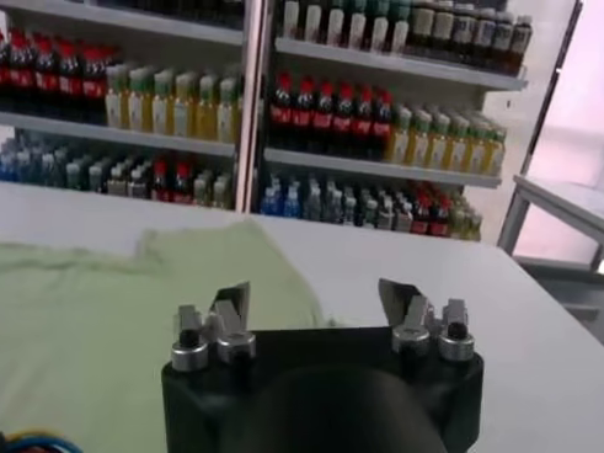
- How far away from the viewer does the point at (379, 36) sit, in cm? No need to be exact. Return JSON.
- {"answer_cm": 137}
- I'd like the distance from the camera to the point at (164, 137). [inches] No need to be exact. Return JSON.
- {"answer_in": 56}
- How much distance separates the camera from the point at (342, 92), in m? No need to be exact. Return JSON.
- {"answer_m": 1.43}
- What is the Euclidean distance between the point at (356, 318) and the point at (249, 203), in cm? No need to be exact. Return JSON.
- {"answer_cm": 103}
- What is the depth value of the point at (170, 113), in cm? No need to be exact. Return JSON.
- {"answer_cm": 142}
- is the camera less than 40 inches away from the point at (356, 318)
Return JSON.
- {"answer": true}
